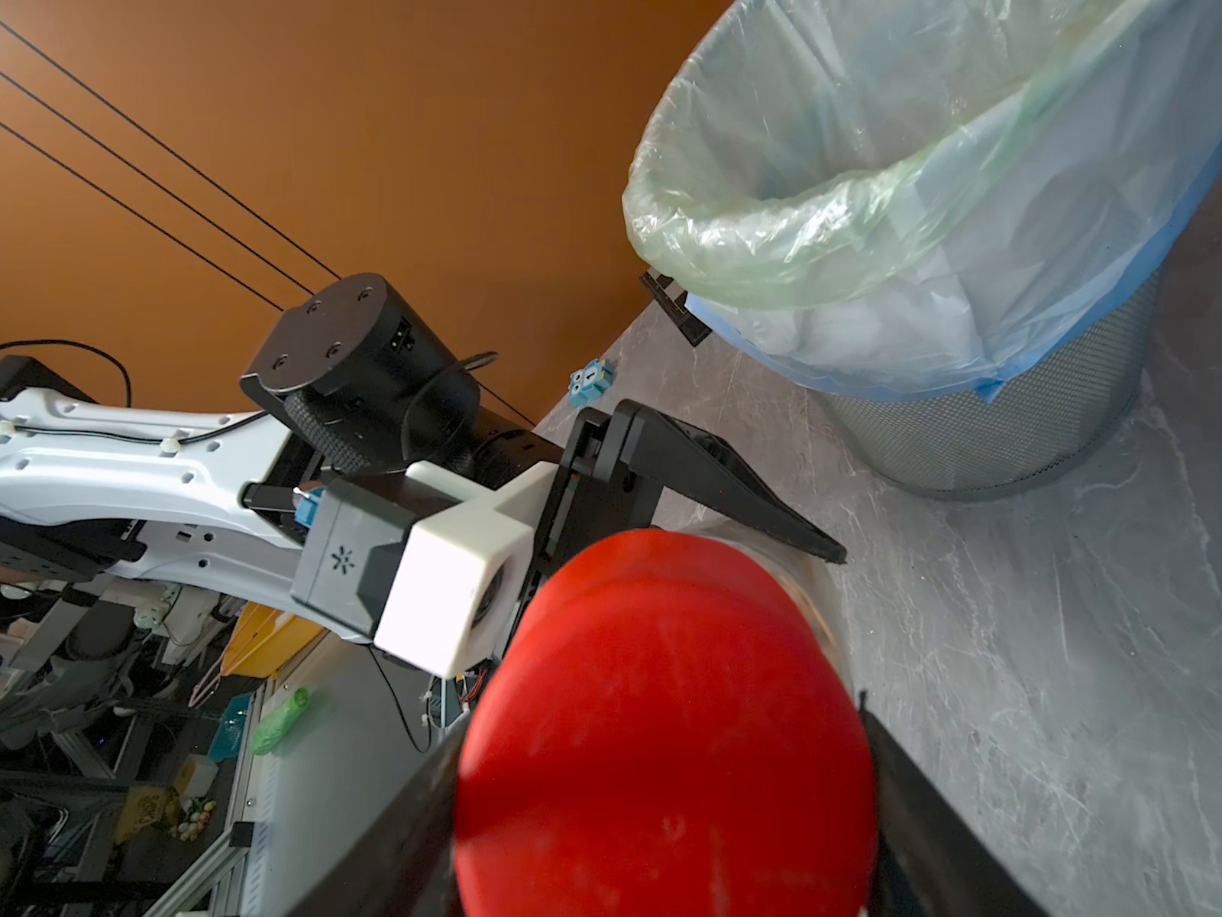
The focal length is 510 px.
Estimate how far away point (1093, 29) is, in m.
0.146
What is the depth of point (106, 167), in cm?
51.7
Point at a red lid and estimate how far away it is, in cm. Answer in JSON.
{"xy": [664, 766], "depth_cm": 6.8}
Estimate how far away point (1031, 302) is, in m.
0.215
